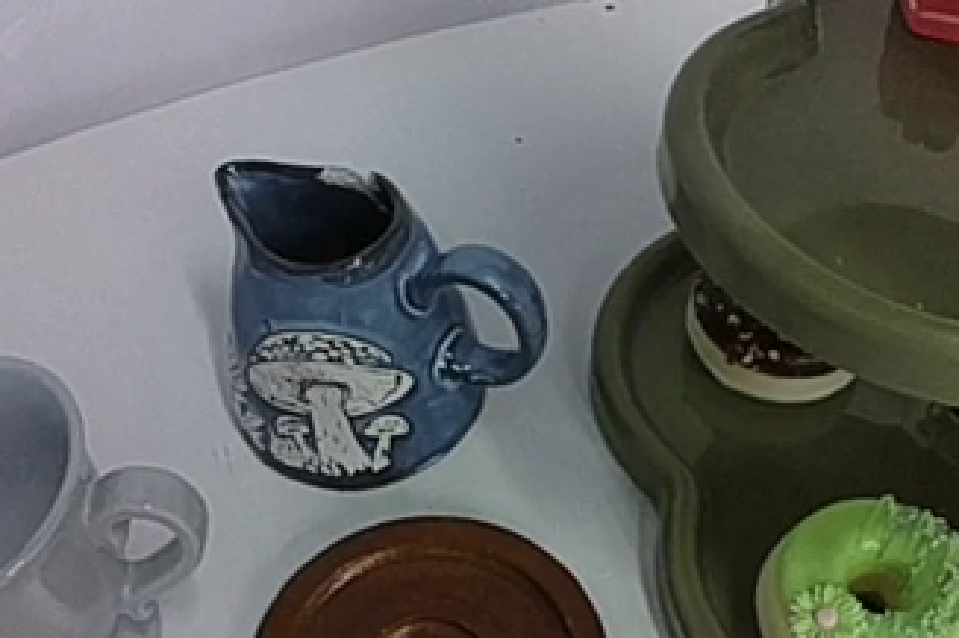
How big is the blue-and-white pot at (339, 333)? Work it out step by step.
Real size ≈ 10.4 cm
Edge pixels: (376, 172), (394, 480)
Size in pixels = sqrt((394 - 376)^2 + (480 - 172)^2) = 309 px
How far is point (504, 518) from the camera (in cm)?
33.2
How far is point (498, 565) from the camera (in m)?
0.31
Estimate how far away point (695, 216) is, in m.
0.22
